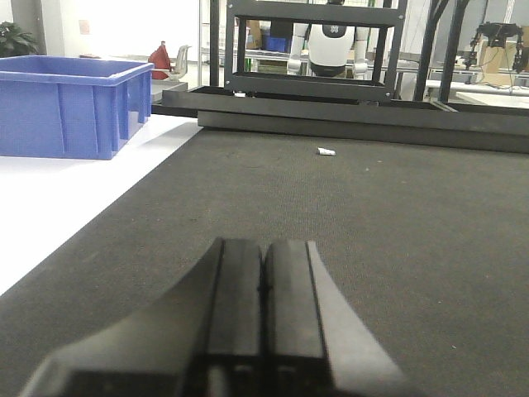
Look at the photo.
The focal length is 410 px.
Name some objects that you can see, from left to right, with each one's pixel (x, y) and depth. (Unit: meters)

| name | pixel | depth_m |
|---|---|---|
| blue plastic bin | [50, 107] | 0.765 |
| small white object | [322, 151] | 0.821 |

